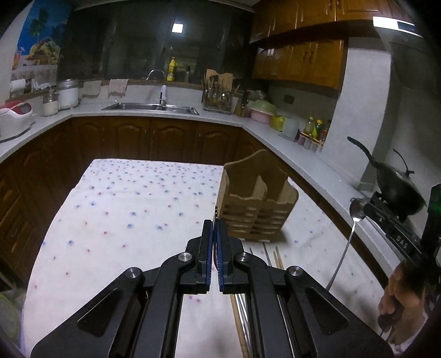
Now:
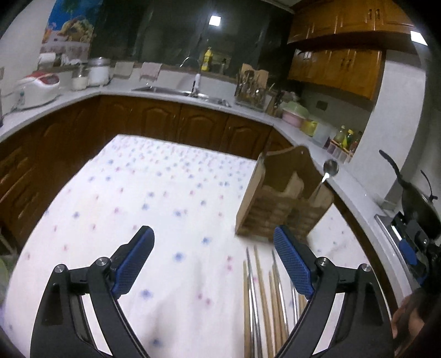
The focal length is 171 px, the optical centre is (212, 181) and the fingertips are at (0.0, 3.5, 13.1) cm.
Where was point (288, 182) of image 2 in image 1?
[254, 186]
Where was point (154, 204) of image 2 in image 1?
[137, 222]
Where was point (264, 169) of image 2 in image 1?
[227, 179]
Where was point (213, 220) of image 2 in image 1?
[192, 229]
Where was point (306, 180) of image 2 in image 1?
[271, 181]
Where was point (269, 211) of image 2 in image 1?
[241, 214]
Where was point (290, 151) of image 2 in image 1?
[251, 157]
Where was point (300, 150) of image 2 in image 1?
[262, 154]
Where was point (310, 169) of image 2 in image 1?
[273, 170]
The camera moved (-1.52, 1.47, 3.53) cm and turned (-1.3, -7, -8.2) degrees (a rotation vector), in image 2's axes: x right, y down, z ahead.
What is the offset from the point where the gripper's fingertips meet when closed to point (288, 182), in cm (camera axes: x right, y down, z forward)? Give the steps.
Match in image 1: (254, 186)
Lens distortion: too large to triangulate
Depth by eye ~ 29.7 cm
Right of the camera ~ 14.4 cm
Down from the camera ~ 0.4 cm
Offset = (right, down, depth) - fingertips = (14.4, 0.4, 29.7) - (0.0, 3.5, 13.1) = (14.4, -3.1, 16.6) cm
Would closing now pinch that exact spot? no
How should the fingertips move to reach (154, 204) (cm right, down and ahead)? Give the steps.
Match in image 1: (137, 222)
Lens distortion: small
With the camera's turn undone = (137, 222) rotated by (1.3, 7, 8.2) degrees = (156, 207)
Disparity in y = 207 - 204 = 3 px, too small to triangulate
Depth by eye ~ 32.0 cm
Right of the camera ~ -11.4 cm
Down from the camera ~ 4.5 cm
Offset = (right, down, depth) - fingertips = (-11.4, 4.5, 32.0) - (0.0, 3.5, 13.1) = (-11.4, 1.0, 18.9) cm
Would closing now pinch that exact spot? no
